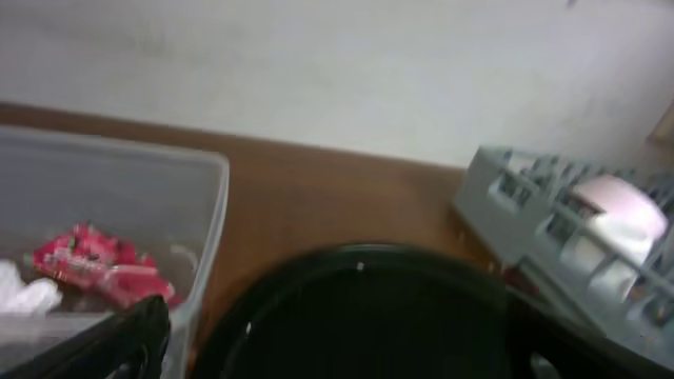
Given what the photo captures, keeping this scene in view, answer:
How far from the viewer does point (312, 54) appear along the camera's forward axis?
0.548 meters

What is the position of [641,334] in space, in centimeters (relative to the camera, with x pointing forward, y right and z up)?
(29.8, 26.7, -12.6)

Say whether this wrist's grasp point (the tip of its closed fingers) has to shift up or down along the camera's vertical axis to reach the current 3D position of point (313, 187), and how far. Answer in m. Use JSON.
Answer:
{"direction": "up", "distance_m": 0.038}

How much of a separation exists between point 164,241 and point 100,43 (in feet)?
1.166

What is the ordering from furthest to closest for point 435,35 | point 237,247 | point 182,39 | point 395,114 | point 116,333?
1. point 395,114
2. point 435,35
3. point 182,39
4. point 237,247
5. point 116,333

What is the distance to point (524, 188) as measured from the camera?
433 mm

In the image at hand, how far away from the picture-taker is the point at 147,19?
0.490 metres

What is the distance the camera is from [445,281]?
1.249ft

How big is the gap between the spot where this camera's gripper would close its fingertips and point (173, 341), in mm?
123

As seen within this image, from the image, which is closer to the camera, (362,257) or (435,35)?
(362,257)

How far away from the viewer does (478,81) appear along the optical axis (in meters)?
0.614

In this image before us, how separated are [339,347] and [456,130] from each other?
505mm

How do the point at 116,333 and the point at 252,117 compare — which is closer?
the point at 116,333

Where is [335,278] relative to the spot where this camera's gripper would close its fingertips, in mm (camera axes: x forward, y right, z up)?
(253, -1, -56)

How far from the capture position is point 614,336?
31.6 cm

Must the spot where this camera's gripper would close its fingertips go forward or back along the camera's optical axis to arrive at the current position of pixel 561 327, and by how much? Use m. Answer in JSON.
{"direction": "back", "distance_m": 0.024}

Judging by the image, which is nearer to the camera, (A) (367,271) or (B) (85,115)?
(A) (367,271)

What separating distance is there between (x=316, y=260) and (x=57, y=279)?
21.7 cm

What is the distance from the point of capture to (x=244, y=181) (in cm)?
47.6

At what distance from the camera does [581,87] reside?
2.135 feet

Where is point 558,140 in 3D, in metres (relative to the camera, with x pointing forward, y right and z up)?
(0.705, 0.459, 0.104)

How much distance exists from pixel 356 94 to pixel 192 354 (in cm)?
46.9

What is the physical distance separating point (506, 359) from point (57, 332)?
331mm

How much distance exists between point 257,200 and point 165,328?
0.354 meters

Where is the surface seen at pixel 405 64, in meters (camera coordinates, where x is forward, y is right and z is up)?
(0.579, 0.116, 0.214)

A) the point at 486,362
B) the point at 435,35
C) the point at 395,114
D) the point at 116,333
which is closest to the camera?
the point at 116,333

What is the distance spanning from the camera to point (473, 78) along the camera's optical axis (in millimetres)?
609
